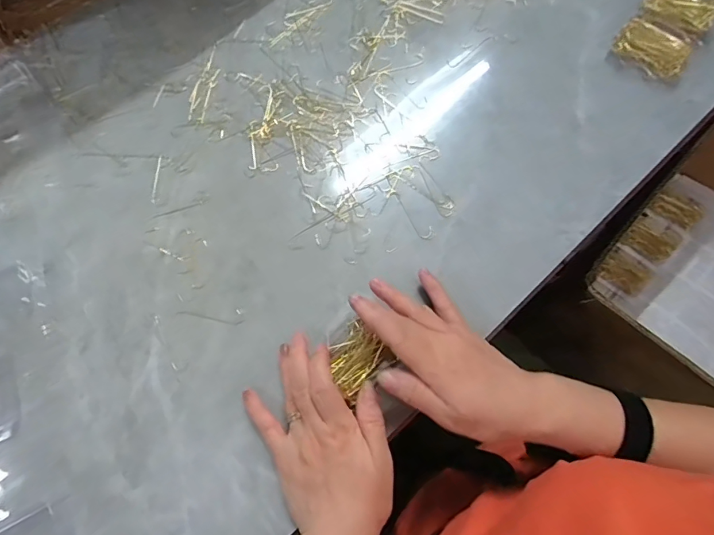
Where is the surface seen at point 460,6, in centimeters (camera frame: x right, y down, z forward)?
(12.0, -30.4, 53.0)

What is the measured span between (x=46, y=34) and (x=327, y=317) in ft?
1.58

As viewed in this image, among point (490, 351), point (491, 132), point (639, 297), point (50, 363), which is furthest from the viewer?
point (639, 297)

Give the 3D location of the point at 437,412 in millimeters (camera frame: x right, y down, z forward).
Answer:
(60, 108, 339)

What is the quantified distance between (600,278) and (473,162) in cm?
32.9

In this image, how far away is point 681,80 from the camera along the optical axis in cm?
47.8

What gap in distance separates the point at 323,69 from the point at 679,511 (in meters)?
0.48

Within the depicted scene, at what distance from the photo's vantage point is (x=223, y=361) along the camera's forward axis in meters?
0.40

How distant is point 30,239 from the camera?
17.67 inches

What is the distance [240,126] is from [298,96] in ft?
0.23

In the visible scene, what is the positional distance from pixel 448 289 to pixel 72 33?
0.52m

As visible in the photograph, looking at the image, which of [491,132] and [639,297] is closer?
[491,132]

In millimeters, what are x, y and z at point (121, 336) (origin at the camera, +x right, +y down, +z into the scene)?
(-215, 63, 417)

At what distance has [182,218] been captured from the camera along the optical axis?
0.45 meters

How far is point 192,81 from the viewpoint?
0.51m

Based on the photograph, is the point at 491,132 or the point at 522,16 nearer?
the point at 491,132

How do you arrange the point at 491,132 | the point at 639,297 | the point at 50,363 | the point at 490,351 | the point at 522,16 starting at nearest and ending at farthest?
the point at 490,351 < the point at 50,363 < the point at 491,132 < the point at 522,16 < the point at 639,297

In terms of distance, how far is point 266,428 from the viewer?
14.73 inches

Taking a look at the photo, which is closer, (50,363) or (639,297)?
(50,363)

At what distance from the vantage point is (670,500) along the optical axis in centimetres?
26.5

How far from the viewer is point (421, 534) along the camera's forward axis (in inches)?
17.01

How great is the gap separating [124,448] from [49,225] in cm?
23.3

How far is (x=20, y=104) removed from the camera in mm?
494
